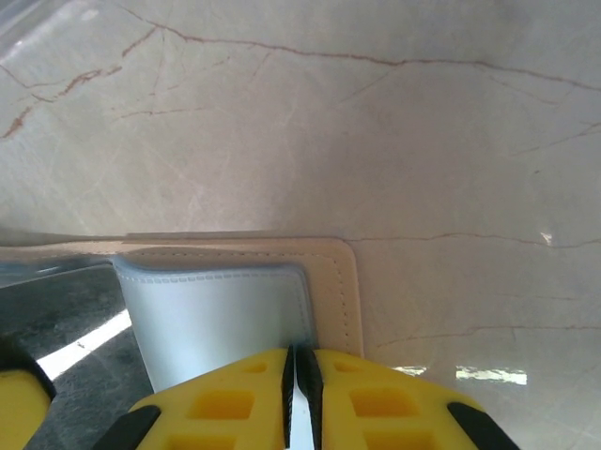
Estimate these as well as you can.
Looking from the camera, how much further away is point (251,270) than point (454,410)? Tell me briefly.

by 0.025 m

Tell me how far it is between the bare desk seen at (376,121) and point (167,203). Tell me briefly.

Approximately 0.050 m.

Tell me how far into the scene the bare desk seen at (376,121) sits, measured from the camera. Answer in a sentence.

The bare desk seen at (376,121) sits about 0.066 m away.

How much distance separates the camera from point (408,154)? Answer in a sentence.

Its depth is about 0.067 m.

